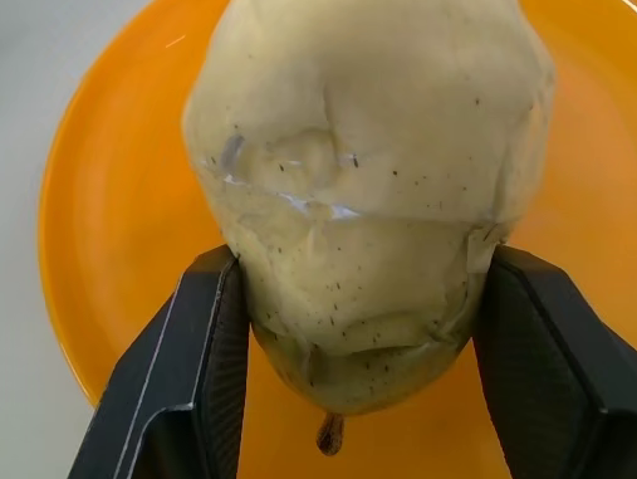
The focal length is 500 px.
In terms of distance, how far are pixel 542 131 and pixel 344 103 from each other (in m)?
0.031

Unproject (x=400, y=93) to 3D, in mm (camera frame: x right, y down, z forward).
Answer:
(11, -19, 66)

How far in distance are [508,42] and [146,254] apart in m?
0.104

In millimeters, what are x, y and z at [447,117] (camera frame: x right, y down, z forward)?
(17, -16, 67)

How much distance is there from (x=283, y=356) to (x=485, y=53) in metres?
0.054

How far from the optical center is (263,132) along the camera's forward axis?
7.0cm

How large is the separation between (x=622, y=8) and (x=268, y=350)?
16.2cm

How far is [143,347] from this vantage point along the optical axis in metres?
0.064

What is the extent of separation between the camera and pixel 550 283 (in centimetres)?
7.3

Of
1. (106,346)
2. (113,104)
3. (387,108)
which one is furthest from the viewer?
(113,104)

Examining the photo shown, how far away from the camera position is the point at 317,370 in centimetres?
7.8

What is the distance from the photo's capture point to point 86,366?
0.371 ft

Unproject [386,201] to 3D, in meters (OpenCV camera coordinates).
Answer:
(0.009, -0.005, 0.068)

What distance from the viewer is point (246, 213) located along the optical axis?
0.250 ft

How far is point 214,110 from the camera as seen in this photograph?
0.075m

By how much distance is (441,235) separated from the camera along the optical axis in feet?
0.232

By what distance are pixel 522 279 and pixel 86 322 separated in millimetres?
101

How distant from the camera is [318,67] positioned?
0.218ft

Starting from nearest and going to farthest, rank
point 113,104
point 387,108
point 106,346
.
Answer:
point 387,108 < point 106,346 < point 113,104

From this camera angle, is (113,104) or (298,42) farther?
(113,104)
